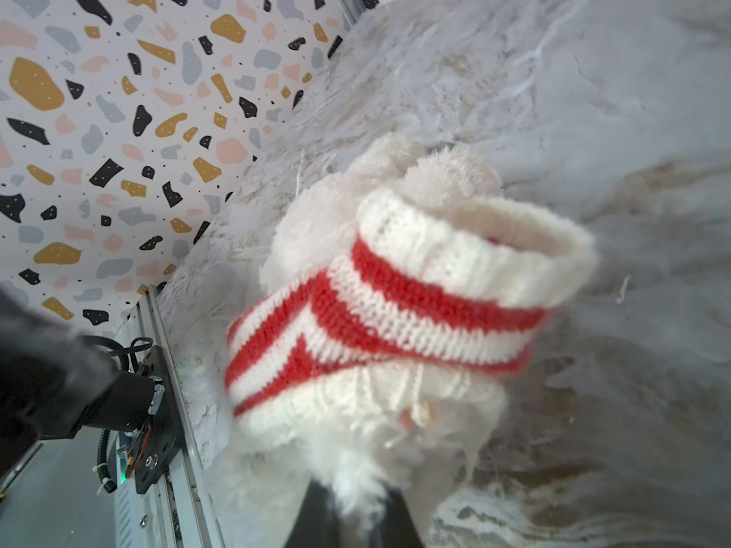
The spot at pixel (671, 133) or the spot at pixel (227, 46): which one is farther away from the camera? spot at pixel (227, 46)
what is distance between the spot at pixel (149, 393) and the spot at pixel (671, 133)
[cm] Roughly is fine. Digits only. 55
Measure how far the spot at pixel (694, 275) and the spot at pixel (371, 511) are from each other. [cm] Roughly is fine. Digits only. 21
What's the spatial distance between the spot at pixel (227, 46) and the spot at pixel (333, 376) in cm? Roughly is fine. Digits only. 72
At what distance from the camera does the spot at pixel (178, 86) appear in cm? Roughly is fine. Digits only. 56
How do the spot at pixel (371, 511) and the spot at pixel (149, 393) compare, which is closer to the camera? spot at pixel (371, 511)
